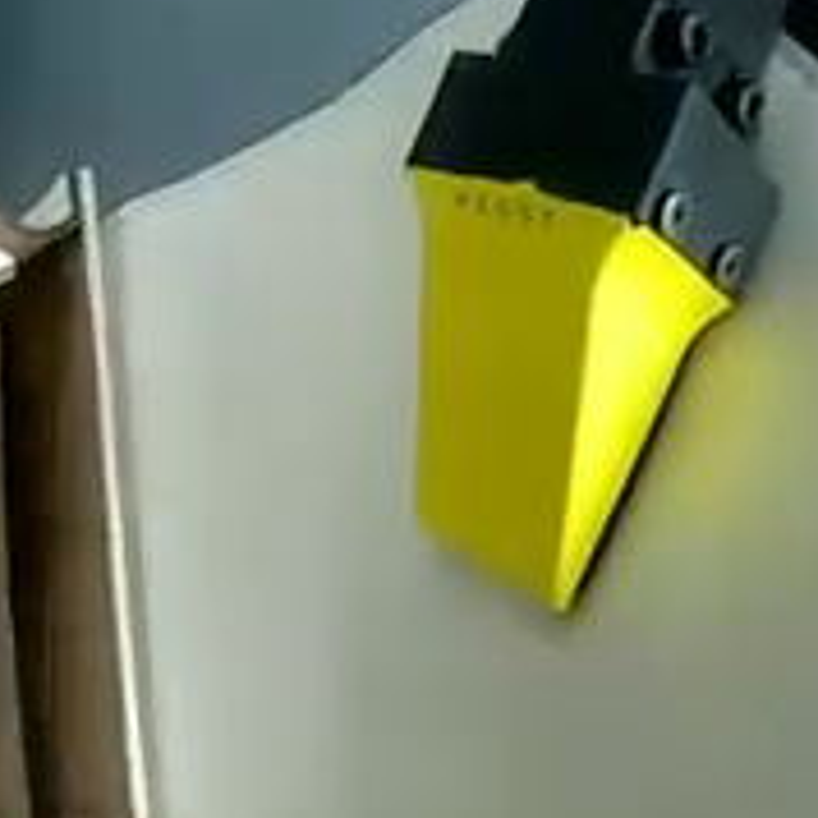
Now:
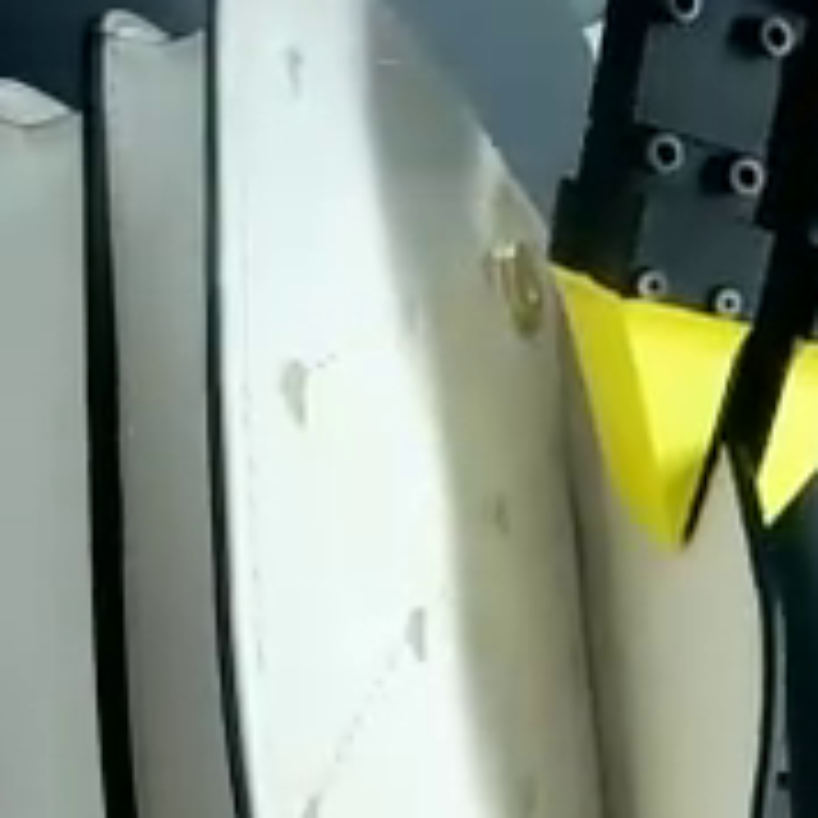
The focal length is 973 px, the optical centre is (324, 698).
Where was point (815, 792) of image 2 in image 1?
out of view
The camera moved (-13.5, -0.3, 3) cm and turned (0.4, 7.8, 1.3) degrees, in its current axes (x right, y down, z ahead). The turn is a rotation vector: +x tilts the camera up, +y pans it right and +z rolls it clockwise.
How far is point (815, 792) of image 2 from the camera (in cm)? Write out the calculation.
In image 1: out of view, so can't triangulate
Depth ~ 93.0 cm
